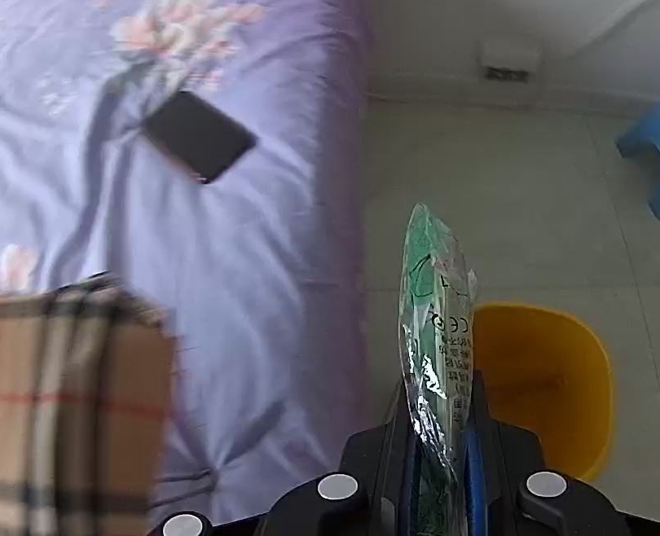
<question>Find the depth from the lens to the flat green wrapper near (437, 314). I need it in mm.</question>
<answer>About 100 mm.</answer>
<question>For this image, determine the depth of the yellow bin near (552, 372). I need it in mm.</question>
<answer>About 619 mm.</answer>
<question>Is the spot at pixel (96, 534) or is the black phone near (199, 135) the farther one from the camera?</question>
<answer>The black phone near (199, 135).</answer>
